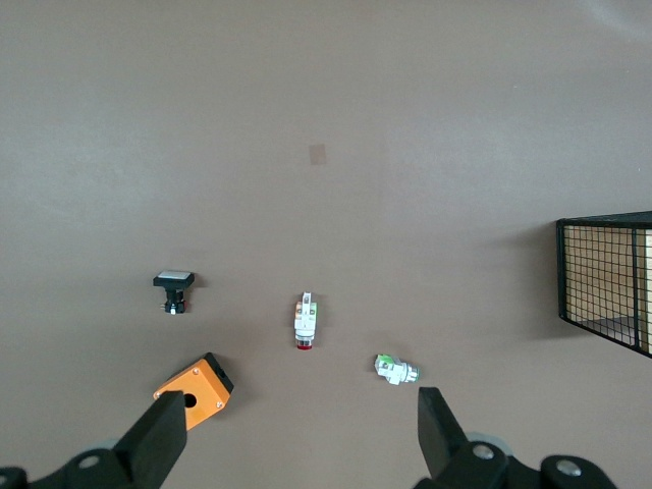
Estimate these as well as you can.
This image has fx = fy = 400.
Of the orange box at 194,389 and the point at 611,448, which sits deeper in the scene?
Farther: the point at 611,448
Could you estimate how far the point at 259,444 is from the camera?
Close to 63.1 centimetres.
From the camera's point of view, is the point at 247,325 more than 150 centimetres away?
no
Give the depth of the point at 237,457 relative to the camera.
It's roughly 63.2 centimetres from the lens.
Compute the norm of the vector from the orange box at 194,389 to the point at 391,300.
Roughly 31.6 centimetres.
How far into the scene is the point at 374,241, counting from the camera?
Roughly 60.2 centimetres.
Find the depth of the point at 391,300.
The point at 391,300 sits about 61.2 centimetres away.
